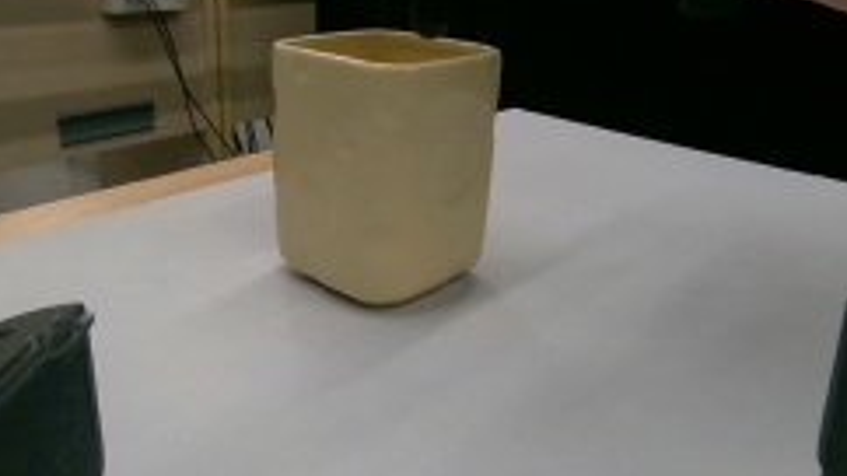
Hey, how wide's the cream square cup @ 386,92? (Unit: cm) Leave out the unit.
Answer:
9.9
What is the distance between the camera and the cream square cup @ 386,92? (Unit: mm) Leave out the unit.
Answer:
297
